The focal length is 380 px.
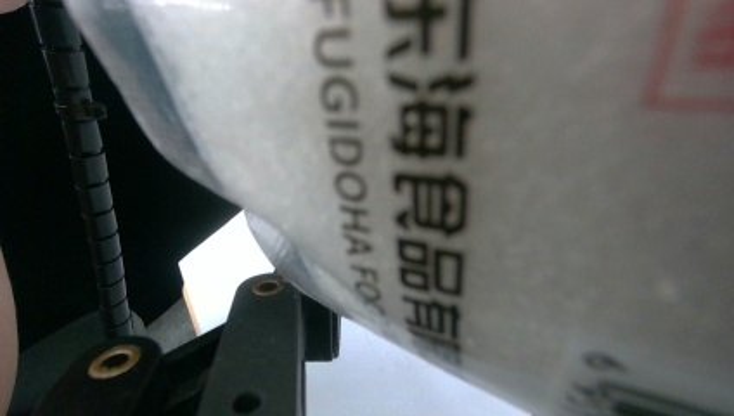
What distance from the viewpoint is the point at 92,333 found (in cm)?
24.5

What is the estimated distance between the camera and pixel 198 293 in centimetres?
34.6

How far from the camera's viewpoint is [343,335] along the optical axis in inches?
9.93

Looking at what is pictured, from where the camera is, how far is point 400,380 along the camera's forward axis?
0.216 m

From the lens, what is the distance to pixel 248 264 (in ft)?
1.107

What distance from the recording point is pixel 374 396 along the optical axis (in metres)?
0.217

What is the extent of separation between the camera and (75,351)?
0.235 m

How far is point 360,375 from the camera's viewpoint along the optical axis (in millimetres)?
229
